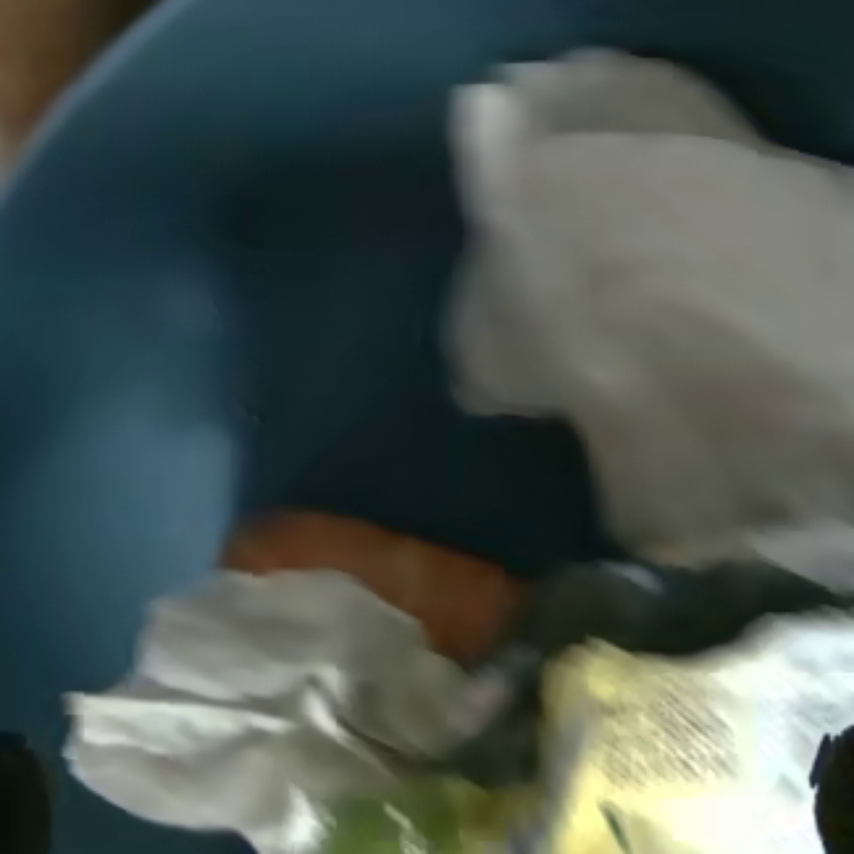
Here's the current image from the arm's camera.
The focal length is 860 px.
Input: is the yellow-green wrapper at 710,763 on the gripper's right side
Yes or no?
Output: Yes.
